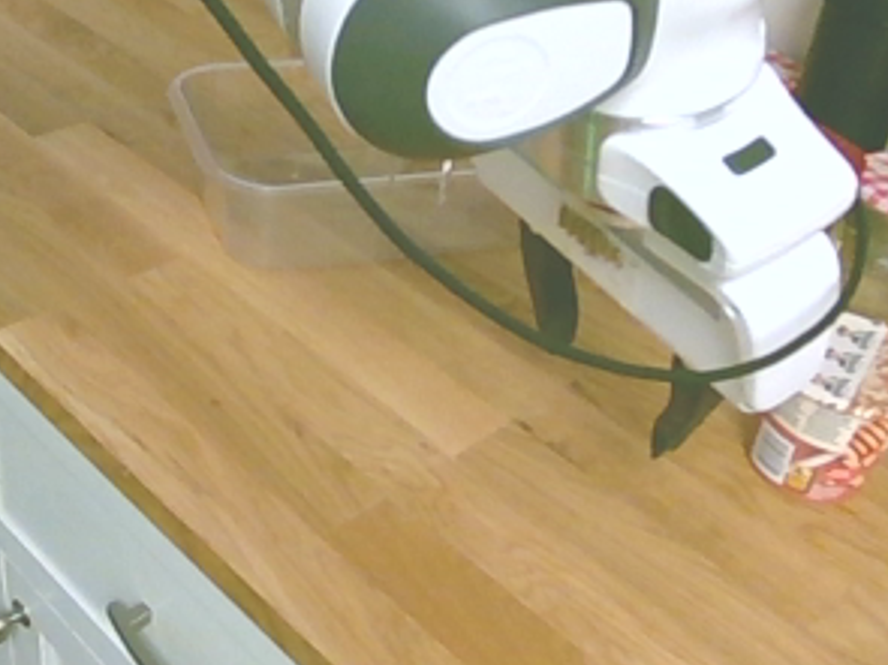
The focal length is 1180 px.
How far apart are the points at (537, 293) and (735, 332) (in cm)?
16.3
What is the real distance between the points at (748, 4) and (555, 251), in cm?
19.3
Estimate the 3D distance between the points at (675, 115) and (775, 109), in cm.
4.6
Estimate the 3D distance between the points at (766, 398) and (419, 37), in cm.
21.6
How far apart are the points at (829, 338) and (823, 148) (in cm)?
7.6
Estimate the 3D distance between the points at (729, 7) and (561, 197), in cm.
14.5
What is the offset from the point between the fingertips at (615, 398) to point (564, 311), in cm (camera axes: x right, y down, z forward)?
-2.7, -4.5, -0.1
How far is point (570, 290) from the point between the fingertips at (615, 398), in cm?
6.3
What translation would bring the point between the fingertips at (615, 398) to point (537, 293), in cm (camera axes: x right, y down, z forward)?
-4.2, -5.5, -0.5
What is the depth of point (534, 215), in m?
0.556
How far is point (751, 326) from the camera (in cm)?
43.7
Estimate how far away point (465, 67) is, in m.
0.357
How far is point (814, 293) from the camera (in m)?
0.441
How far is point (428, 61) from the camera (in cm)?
35.2
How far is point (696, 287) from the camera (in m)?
0.471
